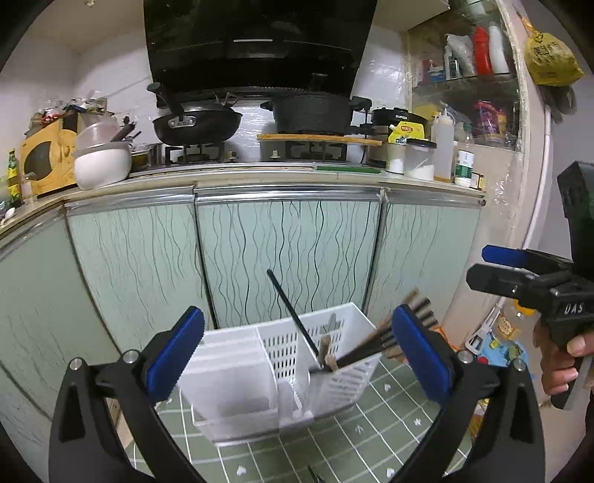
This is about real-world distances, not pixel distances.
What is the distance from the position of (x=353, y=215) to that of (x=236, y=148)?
2.290 feet

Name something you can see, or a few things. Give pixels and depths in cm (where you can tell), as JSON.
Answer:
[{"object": "black chopstick", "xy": [293, 316]}, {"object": "pot", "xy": [312, 115], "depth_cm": 63.8}, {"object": "wok", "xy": [197, 126], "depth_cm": 57.2}, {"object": "green checked mat", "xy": [334, 446]}, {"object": "white slotted caddy", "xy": [238, 386], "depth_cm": 20.5}]

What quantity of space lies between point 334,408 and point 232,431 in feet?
0.51

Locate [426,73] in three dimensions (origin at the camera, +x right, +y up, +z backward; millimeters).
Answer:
(657, 873, -767)

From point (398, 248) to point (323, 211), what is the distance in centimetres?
24.0

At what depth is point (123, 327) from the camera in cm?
58.4

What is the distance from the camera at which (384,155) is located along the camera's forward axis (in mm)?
762

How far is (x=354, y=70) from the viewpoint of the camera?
2.416 ft

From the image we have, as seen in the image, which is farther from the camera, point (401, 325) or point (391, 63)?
point (391, 63)

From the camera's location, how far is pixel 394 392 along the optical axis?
13.13 inches

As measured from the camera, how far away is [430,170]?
57.3 centimetres

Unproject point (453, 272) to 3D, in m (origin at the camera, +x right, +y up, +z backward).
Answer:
(0.567, -0.095, -0.685)

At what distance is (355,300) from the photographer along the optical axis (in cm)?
65.8

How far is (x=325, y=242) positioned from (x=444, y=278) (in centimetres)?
48.2

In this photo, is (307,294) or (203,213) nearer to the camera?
(203,213)

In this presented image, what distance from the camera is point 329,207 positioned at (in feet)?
1.74

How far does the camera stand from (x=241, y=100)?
0.87m

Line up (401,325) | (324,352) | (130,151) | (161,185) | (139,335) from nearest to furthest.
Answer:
(401,325) → (324,352) → (161,185) → (130,151) → (139,335)
